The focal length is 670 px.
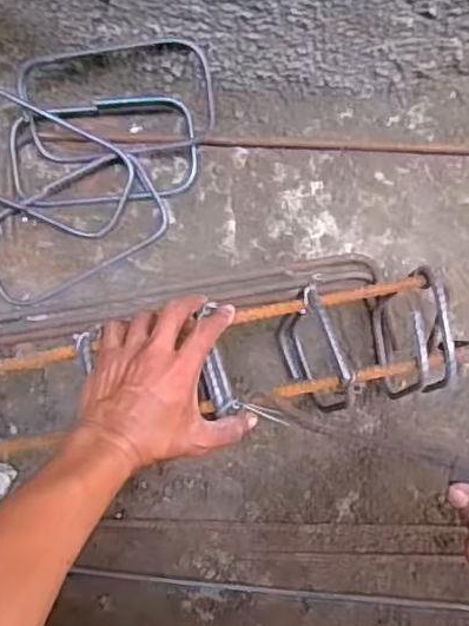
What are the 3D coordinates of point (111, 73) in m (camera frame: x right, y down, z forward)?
(-0.138, -0.266, 0.774)

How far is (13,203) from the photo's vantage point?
74.3 centimetres

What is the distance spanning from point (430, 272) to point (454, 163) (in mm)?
305

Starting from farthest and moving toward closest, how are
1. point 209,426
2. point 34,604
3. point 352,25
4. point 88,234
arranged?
point 88,234
point 352,25
point 209,426
point 34,604

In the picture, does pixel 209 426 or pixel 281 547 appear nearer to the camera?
pixel 209 426

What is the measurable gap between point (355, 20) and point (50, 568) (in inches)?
22.57

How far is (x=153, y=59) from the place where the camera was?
74.6 centimetres

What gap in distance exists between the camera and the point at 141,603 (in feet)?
2.354

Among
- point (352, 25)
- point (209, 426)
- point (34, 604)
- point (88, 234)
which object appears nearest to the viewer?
point (34, 604)

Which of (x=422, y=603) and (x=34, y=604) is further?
(x=422, y=603)

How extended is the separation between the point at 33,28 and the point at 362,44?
0.340 metres

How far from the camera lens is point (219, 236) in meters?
0.774

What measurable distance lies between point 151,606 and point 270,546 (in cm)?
14.7

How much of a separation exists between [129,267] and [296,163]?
0.761ft

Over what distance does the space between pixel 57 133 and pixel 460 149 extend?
1.551ft

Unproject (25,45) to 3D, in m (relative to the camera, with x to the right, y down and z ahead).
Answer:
(-0.225, -0.285, 0.742)

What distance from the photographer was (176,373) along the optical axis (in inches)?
19.80

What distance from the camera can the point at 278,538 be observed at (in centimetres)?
73.1

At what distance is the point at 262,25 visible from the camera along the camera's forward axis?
2.268 feet

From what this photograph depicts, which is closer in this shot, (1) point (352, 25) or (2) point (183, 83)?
(1) point (352, 25)

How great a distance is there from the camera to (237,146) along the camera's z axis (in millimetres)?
805

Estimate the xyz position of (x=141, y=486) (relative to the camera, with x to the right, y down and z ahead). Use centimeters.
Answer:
(-10.2, 19.1, 72.8)

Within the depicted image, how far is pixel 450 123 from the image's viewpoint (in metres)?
0.826
